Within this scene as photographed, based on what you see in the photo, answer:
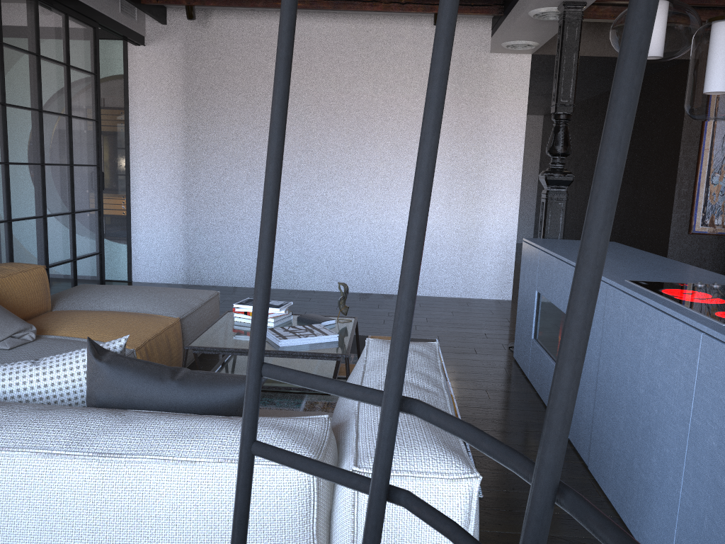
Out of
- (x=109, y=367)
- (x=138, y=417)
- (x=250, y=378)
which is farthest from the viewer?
(x=109, y=367)

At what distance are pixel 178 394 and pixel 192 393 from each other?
0.03 meters

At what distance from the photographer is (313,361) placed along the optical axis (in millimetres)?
3437

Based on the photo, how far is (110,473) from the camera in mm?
1286

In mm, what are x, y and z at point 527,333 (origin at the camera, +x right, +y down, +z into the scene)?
(1039, 361, 3963)

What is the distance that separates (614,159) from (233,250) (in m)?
6.38

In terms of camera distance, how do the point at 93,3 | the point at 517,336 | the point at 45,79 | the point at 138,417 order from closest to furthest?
the point at 138,417 < the point at 517,336 < the point at 45,79 < the point at 93,3

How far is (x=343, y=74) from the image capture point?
6150 mm

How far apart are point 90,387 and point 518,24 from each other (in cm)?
442

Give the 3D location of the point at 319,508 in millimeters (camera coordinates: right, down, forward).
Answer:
(-89, 483, 1303)

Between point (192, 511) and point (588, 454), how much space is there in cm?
197

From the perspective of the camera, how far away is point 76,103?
495cm

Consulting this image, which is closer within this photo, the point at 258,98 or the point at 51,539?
the point at 51,539

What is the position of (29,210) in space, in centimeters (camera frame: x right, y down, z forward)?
(-232, -46, 438)

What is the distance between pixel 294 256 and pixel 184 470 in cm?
522

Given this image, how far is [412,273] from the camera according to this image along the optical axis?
379 mm

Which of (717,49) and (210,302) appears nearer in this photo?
(717,49)

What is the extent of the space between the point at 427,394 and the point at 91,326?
211cm

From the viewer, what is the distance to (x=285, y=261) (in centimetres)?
647

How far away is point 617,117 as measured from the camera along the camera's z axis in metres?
0.27

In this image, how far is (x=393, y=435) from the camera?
1.27ft

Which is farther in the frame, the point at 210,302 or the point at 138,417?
the point at 210,302

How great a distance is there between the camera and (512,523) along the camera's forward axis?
2.27 meters
